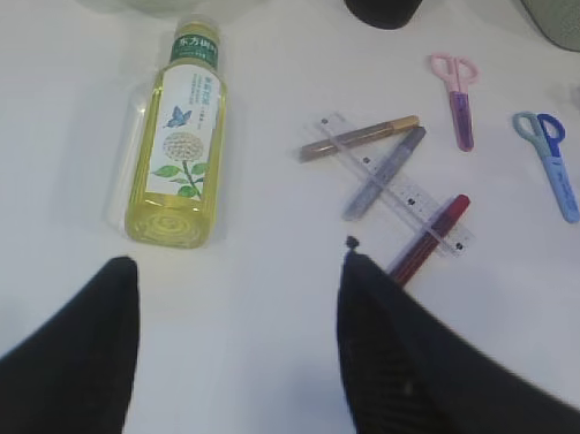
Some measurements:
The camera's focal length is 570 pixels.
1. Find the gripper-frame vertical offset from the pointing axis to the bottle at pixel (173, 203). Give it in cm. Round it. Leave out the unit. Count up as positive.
-9
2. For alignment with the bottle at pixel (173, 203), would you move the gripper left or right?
left
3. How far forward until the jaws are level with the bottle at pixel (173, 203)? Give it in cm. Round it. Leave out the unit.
23
